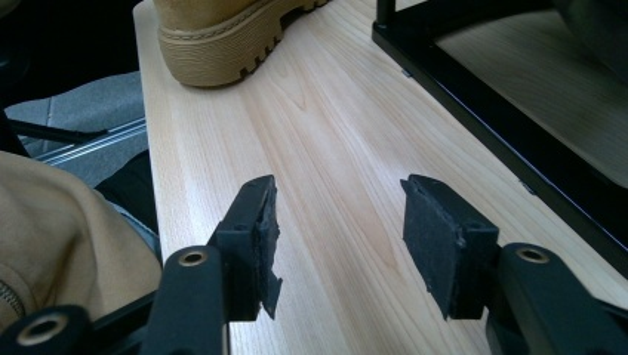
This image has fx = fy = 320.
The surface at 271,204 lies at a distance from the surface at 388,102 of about 7.2 inches.
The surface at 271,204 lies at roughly 3.6 inches from the camera.
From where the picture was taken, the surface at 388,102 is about 9.8 inches away.
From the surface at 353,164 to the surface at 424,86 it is 3.6 inches.
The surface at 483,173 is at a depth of 7.8 inches.
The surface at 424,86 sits 9.8 inches from the camera.
